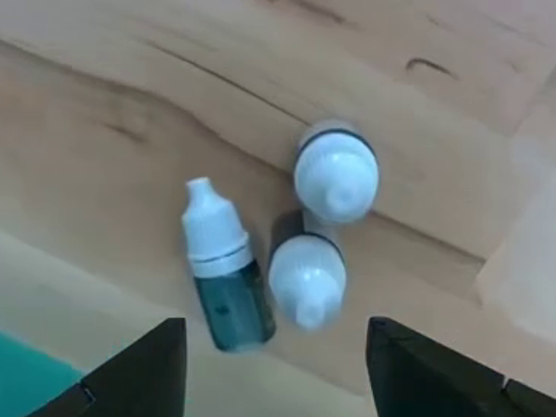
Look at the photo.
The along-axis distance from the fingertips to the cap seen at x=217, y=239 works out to 2.8 centimeters.
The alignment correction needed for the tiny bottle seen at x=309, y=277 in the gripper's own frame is 0.4 centimeters right and 1.5 centimeters up.
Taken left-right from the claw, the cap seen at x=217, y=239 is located 1.6 centimeters left.
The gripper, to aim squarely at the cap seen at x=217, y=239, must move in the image up.
